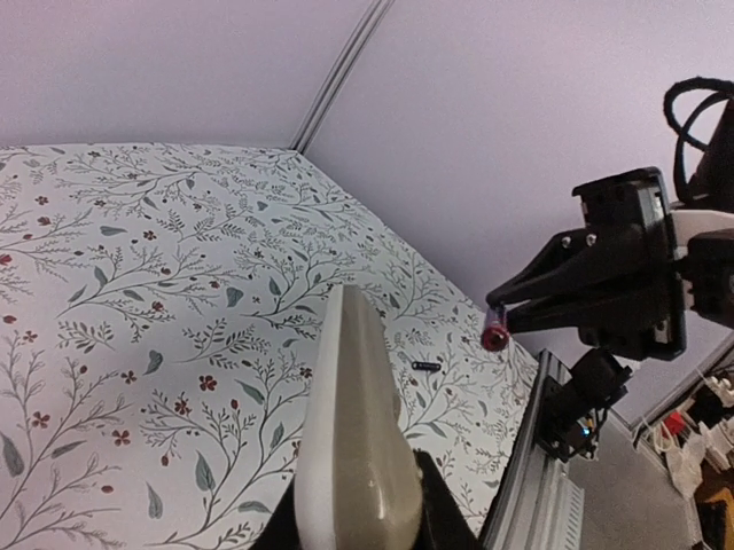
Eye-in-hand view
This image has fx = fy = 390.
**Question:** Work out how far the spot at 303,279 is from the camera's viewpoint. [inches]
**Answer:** 19.8 in or so.

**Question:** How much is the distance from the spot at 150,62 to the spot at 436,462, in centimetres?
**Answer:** About 66.1 cm.

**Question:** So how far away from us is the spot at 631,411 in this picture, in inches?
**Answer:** The depth is 26.4 in.

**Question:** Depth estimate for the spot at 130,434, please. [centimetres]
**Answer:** The camera is 23.2 cm from the spot at 130,434.

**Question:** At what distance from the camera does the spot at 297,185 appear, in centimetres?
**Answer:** Around 72.9 cm.

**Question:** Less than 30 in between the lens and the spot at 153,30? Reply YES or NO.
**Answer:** YES

